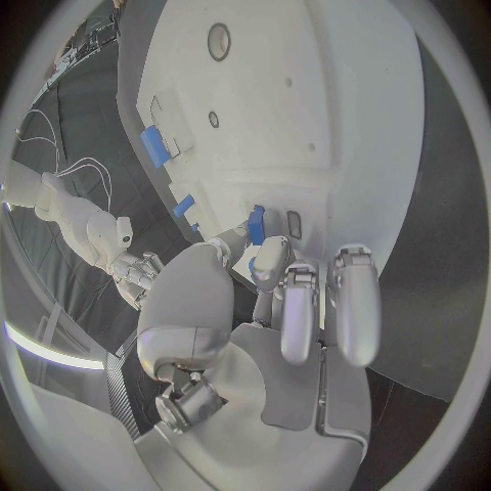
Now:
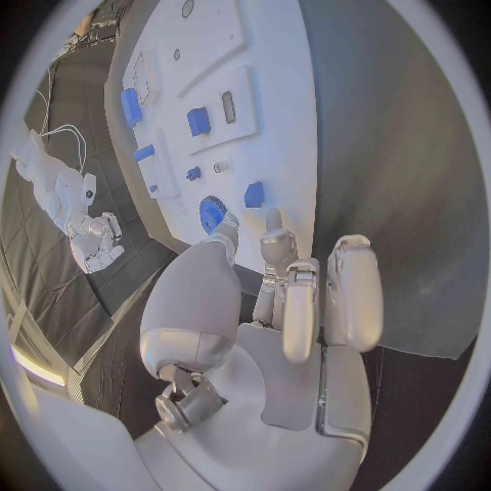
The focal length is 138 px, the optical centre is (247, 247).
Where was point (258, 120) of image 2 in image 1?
[326, 245]
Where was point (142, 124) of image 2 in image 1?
[172, 162]
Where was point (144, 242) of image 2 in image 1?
[177, 235]
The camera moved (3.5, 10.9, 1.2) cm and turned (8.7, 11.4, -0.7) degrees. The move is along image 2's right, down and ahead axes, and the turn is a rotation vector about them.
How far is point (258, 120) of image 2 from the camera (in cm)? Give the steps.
Same point in image 1: (326, 245)
Lens distortion: too large to triangulate
Depth by eye ~ 10.6 cm
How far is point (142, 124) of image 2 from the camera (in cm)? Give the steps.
Same point in image 1: (172, 162)
Lens distortion: too large to triangulate
Depth by eye ~ 20.0 cm
